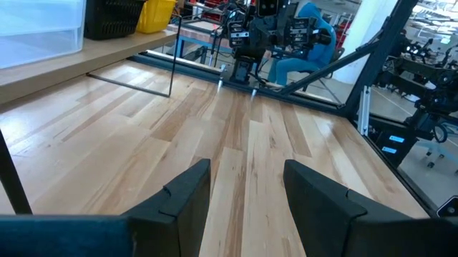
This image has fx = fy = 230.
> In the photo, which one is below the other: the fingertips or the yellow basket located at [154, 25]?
The fingertips.
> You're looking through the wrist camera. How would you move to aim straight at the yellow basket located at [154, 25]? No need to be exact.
Left: 14 centimeters / up: 9 centimeters.
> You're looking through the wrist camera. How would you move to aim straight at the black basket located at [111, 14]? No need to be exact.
Left: 16 centimeters / up: 9 centimeters.
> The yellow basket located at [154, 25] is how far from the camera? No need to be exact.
About 41 centimeters.
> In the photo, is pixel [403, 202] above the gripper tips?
No.
